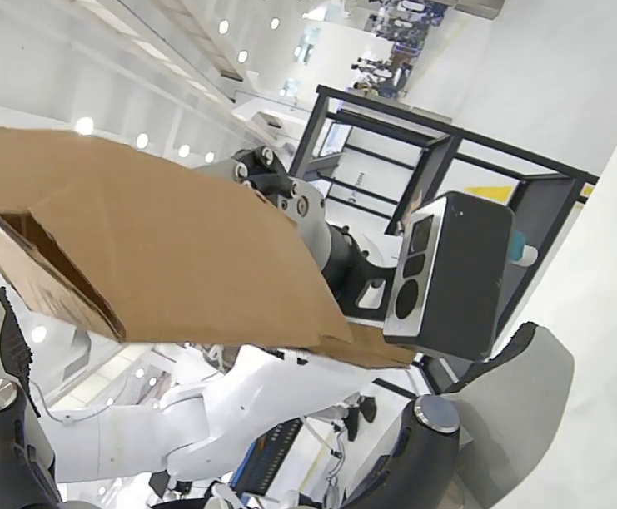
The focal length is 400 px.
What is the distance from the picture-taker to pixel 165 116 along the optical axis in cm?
510.9

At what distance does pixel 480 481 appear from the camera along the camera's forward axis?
3.38 inches

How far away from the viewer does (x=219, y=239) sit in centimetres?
15.8

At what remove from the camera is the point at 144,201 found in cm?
13.7

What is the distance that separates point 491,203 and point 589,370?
29.9cm

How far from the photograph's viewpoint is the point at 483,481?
85 millimetres

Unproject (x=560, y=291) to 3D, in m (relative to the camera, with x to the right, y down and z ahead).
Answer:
(0.262, 0.042, 0.483)

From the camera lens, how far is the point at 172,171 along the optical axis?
0.152 meters

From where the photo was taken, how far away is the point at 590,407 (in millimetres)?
375

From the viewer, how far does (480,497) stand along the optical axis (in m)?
0.085

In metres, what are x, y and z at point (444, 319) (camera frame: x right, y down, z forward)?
(0.050, 0.027, 0.169)

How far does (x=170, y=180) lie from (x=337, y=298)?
0.154 m

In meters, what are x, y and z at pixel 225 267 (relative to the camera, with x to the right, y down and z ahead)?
(-0.034, 0.006, 0.156)

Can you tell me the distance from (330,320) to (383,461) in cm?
11.5

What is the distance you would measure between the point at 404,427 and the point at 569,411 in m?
0.387

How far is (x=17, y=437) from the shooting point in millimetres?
65
